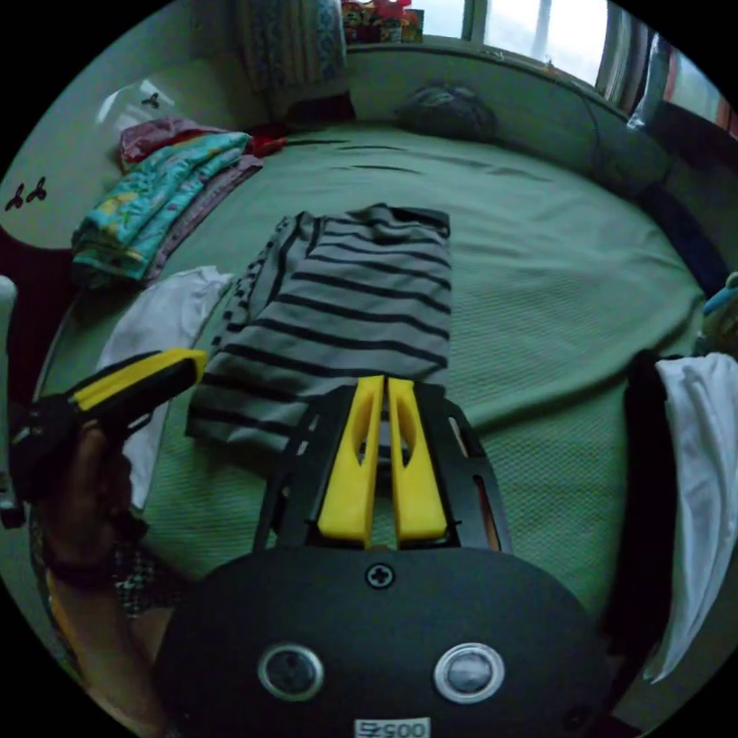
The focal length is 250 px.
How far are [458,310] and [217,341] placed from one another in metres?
0.27

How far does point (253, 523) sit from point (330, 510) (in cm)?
19.7

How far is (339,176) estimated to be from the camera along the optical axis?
0.47m

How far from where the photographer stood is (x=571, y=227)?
14.52 inches

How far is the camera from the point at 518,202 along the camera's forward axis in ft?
1.34

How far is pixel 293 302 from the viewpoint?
233 mm

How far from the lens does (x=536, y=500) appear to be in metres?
0.17

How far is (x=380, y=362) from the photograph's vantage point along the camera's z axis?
21.6 centimetres

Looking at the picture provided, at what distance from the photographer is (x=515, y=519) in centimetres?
16.8

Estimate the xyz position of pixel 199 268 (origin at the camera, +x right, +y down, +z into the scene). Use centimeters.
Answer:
(-28.1, -16.9, 34.1)

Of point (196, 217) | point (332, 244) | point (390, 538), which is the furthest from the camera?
point (196, 217)

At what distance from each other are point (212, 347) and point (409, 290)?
21.4cm

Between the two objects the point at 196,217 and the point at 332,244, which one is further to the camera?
the point at 196,217

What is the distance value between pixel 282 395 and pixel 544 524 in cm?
26.7

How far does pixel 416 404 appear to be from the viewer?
10.0 centimetres

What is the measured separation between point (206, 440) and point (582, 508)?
15.65 inches

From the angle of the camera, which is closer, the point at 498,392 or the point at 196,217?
the point at 498,392

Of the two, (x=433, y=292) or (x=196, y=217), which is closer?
(x=433, y=292)

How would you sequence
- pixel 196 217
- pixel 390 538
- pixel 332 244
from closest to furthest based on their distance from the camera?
1. pixel 390 538
2. pixel 332 244
3. pixel 196 217

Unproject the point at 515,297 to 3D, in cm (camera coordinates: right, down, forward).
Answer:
(18.2, -9.5, 27.3)

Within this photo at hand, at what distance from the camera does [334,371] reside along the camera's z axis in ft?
0.70

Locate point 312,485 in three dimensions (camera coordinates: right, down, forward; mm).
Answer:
(-18, 35, 69)

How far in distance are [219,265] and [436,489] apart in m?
0.45
